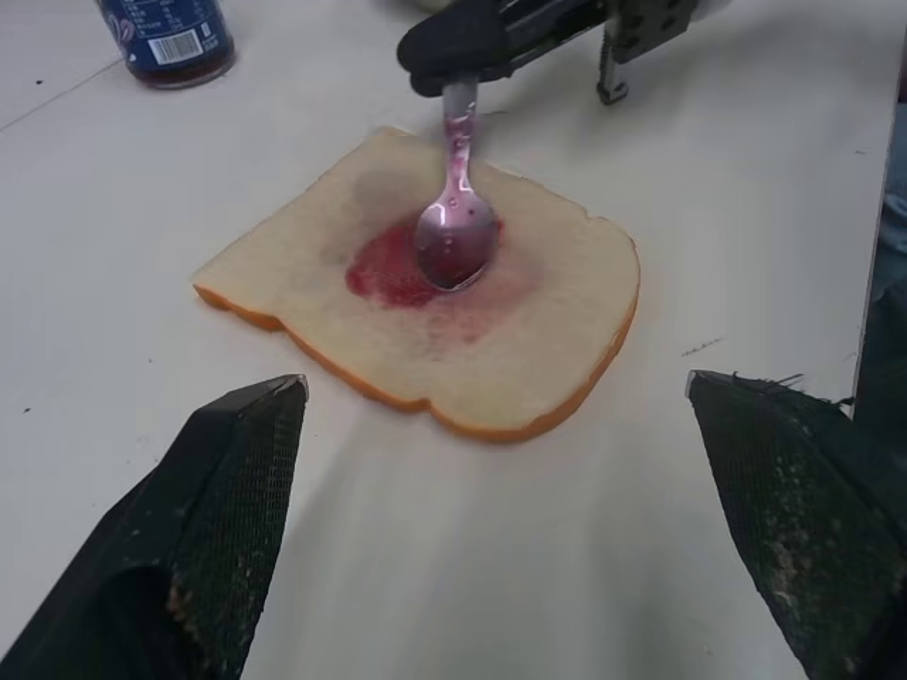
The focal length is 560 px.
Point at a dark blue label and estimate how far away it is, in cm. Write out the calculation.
Location: (159, 34)
Opposite edges: (114, 36), (228, 36)
Size in the image = 228 - 114 = 114 px
Real size ≈ 5.4 cm
Distance from the camera = focal length × real size / size in the image = 560 × 5.4 / 114 = 26.5 cm
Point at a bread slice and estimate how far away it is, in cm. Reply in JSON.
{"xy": [505, 354], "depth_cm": 16.4}
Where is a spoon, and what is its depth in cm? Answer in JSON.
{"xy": [458, 227], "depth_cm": 18.2}
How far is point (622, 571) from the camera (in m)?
0.132
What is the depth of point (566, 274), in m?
0.182
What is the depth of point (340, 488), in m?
0.152
